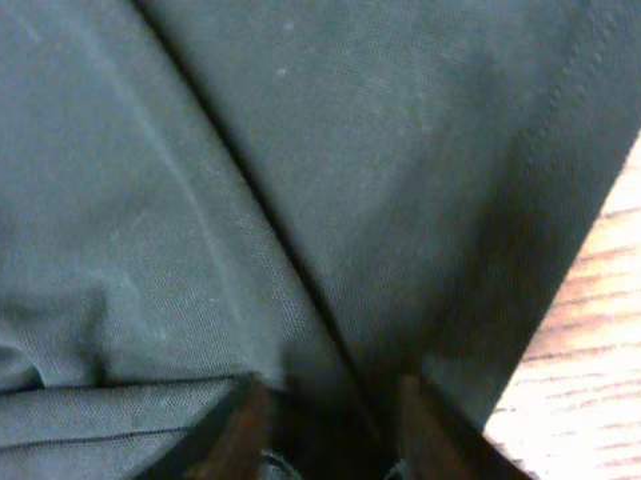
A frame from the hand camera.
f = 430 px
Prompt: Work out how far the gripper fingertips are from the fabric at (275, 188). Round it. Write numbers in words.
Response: five centimetres

